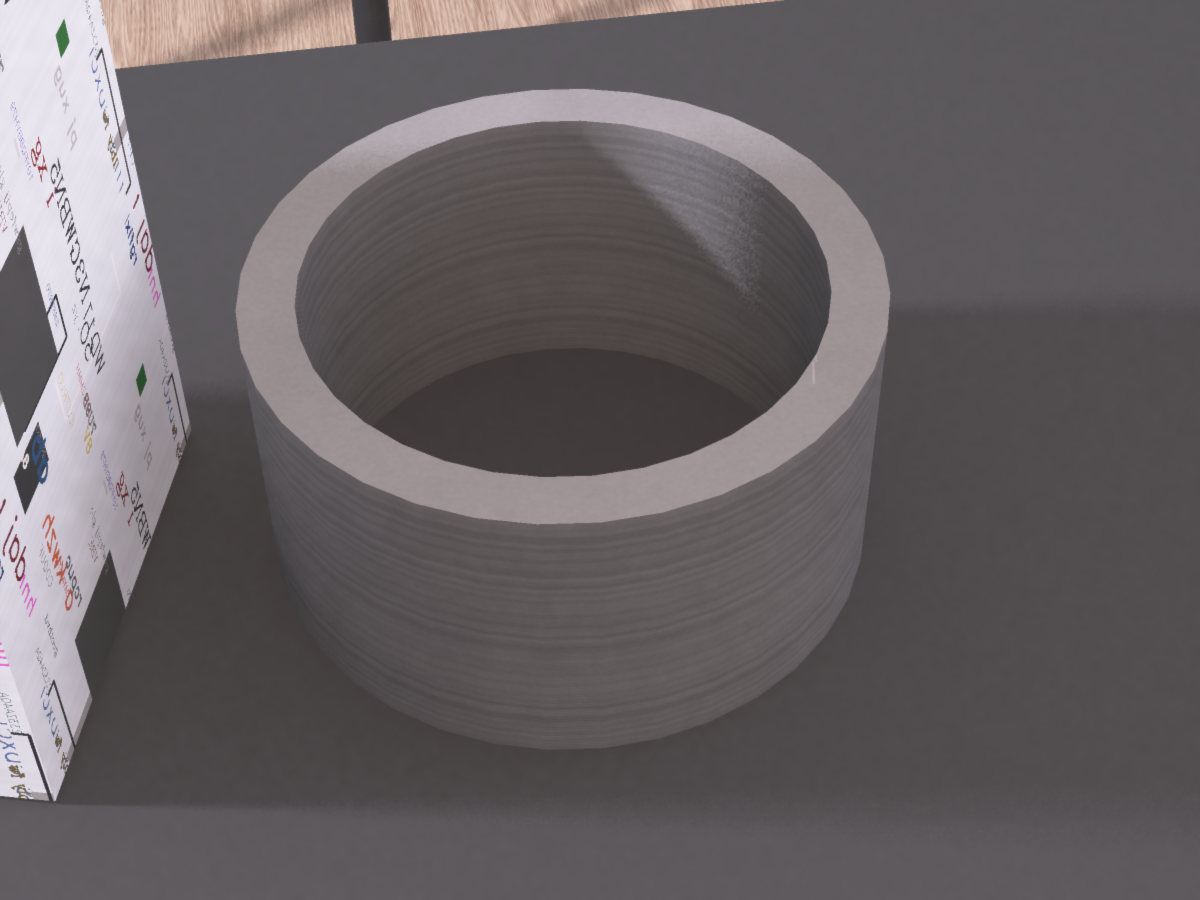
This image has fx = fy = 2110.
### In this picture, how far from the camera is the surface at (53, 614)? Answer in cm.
28.9 cm

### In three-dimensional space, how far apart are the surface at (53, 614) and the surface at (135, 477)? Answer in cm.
3.6 cm

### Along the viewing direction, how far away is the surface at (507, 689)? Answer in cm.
29.3 cm

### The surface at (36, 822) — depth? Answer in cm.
29.5 cm

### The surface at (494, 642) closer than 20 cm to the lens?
No

